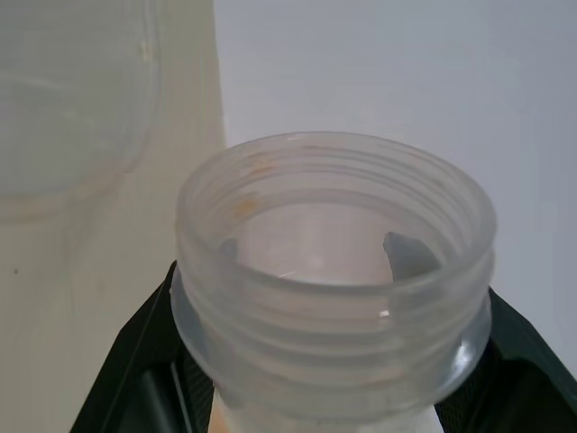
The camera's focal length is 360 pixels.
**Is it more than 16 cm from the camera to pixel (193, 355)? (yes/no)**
No

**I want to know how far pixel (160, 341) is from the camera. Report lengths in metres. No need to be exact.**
Approx. 0.07 m

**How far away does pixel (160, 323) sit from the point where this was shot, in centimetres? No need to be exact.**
Approx. 7 cm

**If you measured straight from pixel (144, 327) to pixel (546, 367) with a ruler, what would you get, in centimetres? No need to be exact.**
Approx. 7 cm

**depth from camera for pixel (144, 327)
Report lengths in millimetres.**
Approx. 68 mm

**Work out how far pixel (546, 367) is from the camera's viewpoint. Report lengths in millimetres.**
Approx. 62 mm

